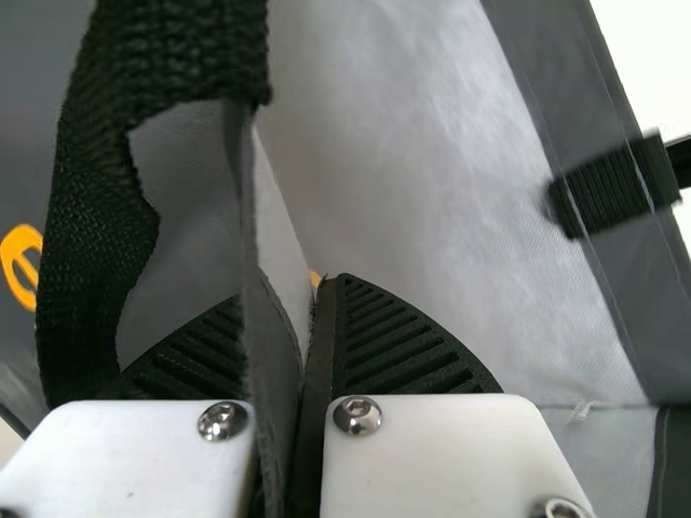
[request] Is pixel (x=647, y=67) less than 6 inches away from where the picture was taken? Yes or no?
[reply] No
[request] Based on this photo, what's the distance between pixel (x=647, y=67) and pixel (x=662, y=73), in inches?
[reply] 0.5 inches
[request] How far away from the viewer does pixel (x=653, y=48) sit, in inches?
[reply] 13.1 inches
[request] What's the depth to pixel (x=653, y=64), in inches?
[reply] 13.3 inches
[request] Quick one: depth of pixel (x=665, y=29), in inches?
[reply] 12.9 inches
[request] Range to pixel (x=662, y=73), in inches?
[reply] 13.3 inches
